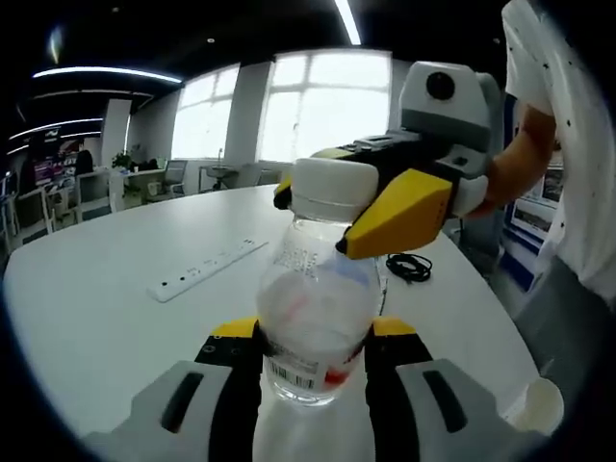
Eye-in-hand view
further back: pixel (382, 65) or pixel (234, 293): Pixel (382, 65).
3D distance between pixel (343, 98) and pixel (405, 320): 2.7 meters.
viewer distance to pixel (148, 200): 2.3 meters.
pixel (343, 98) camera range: 2.2 meters.
